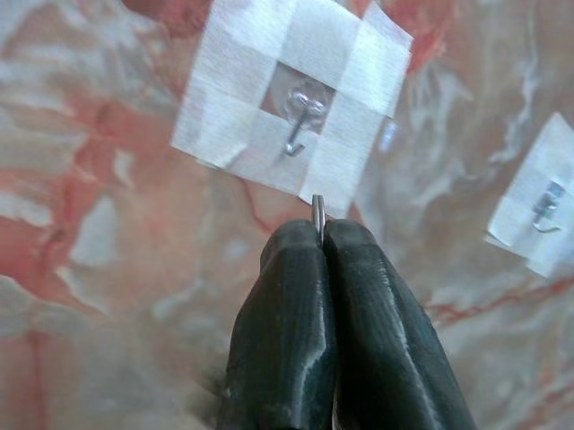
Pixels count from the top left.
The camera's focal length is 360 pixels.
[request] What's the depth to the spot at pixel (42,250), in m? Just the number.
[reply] 0.158
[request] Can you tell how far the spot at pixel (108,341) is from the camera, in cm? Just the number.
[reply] 18.5
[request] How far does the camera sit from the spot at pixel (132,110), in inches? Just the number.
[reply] 6.0
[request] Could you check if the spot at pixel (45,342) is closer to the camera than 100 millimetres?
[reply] Nope.
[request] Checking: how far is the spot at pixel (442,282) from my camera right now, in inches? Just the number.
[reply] 10.5
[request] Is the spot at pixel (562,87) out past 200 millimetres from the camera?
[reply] Yep.
